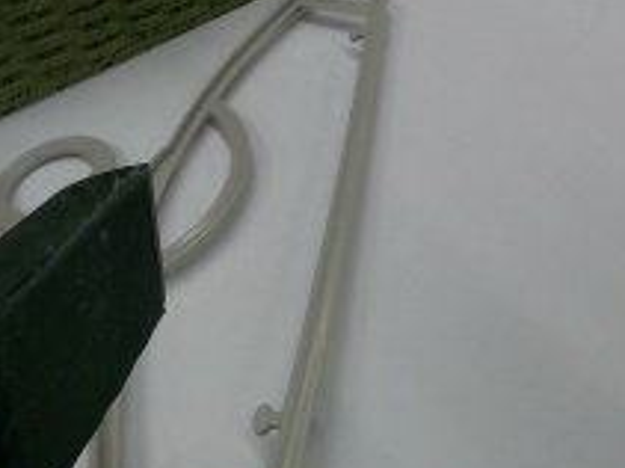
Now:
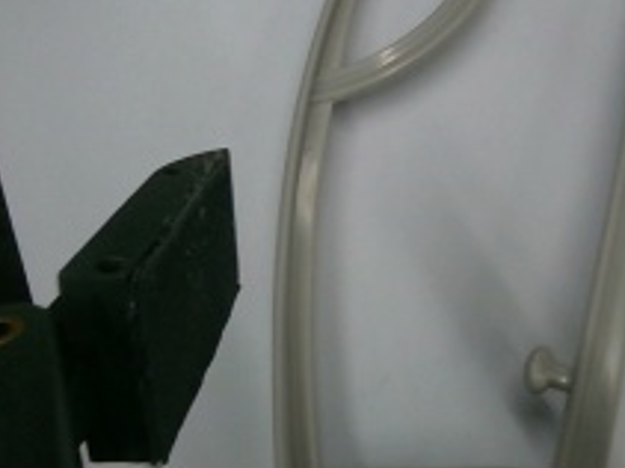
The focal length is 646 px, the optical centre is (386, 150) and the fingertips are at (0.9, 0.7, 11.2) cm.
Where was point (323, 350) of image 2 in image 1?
[132, 450]
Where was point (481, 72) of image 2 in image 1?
[241, 248]
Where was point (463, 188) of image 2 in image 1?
[229, 324]
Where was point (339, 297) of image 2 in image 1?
[144, 412]
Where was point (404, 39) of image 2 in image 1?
[186, 236]
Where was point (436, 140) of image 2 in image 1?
[213, 296]
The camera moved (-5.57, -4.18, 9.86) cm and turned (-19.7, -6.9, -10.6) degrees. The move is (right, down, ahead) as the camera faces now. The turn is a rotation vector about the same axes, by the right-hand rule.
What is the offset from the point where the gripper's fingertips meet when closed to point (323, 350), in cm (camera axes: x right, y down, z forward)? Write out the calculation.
Match in image 1: (132, 450)
Lens distortion: small
Corrected for the turn = (132, 450) rotated by (19.7, 6.9, 10.6) degrees = (209, 166)
Disparity in y = 166 - 350 = -184 px
Pixels from centre = 166 - 150 = 16 px
Depth = (focal length * move down - pixels from centre * move ahead) / disparity = (646 * (-4.18) - 16 * 9.86) / (-184) = (-2700.28 - 157.76) / (-184) = -2858.04 / (-184) = 15.5 cm
Right of the camera = (x - centre x) * depth / focal length = (323 - 386) * 15.5 / 646 = -1.5 cm
Down from the camera = (y - centre y) * depth / focal length = (350 - 150) * 15.5 / 646 = 4.8 cm
Offset = (right, down, depth) - fingertips = (-1.5, 4.8, 15.5) - (0.9, 0.7, 11.2) = (-2.4, 4.1, 4.3) cm
Between the fingers? no
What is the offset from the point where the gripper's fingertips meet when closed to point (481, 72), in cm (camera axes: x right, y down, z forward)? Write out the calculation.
Match in image 1: (241, 248)
Lens distortion: small
Corrected for the turn = (241, 248) rotated by (19.7, 6.9, 10.6) degrees = (325, 4)
Disparity in x = 325 - 481 = -156 px
Pixels from centre = 325 - 386 = -61 px
Depth = (focal length * move right - pixels from centre * move ahead) / disparity = (646 * (-5.57) - (-61) * 9.86) / (-156) = (-3598.22 - (-601.46)) / (-156) = -2996.76 / (-156) = 19.2 cm
Right of the camera = (x - centre x) * depth / focal length = (481 - 386) * 19.2 / 646 = 2.8 cm
Down from the camera = (y - centre y) * depth / focal length = (72 - 150) * 19.2 / 646 = -2.3 cm
Offset = (right, down, depth) - fingertips = (2.8, -2.3, 19.2) - (0.9, 0.7, 11.2) = (1.9, -3.0, 8.0) cm
Between the fingers? no
